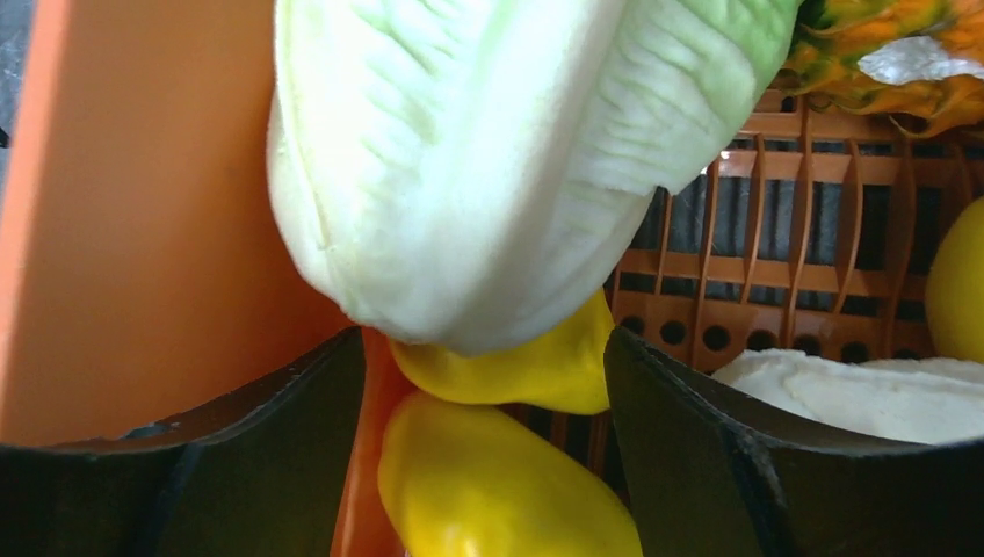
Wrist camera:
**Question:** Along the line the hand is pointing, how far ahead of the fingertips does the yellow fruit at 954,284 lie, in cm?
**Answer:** Along where the gripper points, the separation between its tips and the yellow fruit at 954,284 is 1.2 cm.

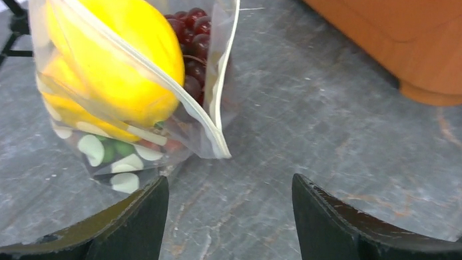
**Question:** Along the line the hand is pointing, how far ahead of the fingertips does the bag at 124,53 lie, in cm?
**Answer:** Along where the gripper points, the separation between its tips and the bag at 124,53 is 4.5 cm.

